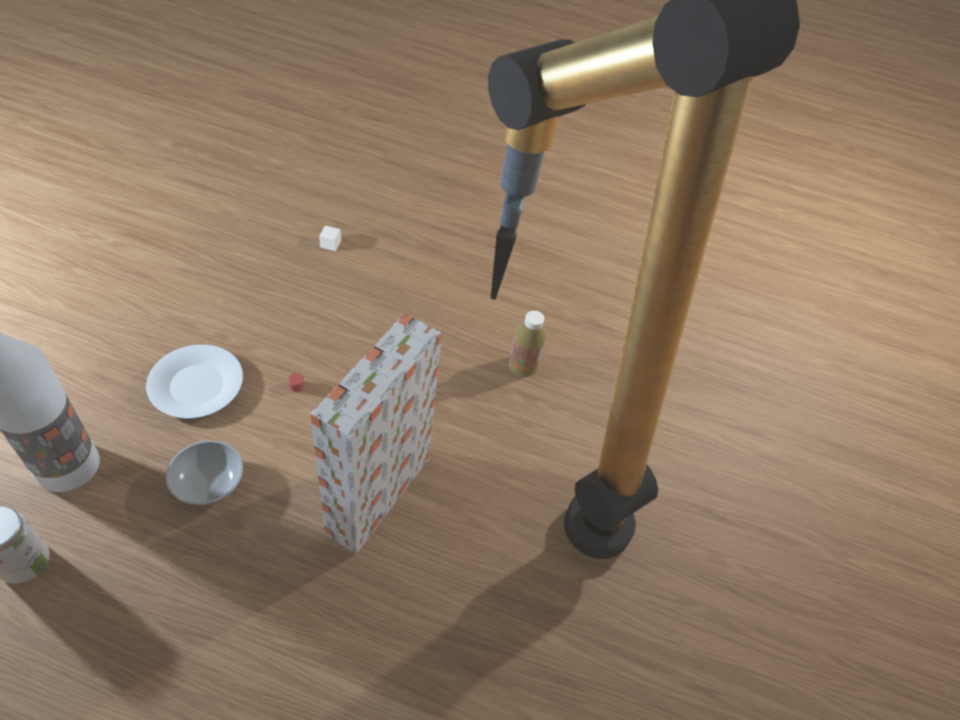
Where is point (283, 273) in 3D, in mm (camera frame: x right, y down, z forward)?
(-365, -161, 1388)

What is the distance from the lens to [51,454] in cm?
100.5

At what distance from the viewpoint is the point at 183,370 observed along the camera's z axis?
122.4cm

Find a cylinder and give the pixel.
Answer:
(296, 382)

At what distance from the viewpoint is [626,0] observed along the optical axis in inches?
87.72

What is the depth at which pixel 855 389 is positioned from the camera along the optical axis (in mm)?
1361

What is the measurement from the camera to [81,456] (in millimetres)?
1052

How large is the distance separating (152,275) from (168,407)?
1.020ft

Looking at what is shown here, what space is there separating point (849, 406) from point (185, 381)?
3.759 feet

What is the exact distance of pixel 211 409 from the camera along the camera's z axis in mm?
1170

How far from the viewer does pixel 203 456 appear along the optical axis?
1.12m

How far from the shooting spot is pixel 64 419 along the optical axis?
990 millimetres

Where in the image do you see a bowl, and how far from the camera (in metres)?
(204, 473), 1.113 metres

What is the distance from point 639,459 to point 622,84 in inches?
18.32

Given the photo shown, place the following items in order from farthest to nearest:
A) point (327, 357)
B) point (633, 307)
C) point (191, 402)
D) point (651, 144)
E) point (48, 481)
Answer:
point (651, 144)
point (327, 357)
point (191, 402)
point (48, 481)
point (633, 307)

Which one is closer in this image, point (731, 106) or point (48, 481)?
point (731, 106)

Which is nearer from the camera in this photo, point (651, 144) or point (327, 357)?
point (327, 357)

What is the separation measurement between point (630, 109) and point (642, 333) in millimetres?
1229

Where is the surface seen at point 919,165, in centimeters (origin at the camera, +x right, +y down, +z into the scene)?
(108.5, -48.0, 184.3)
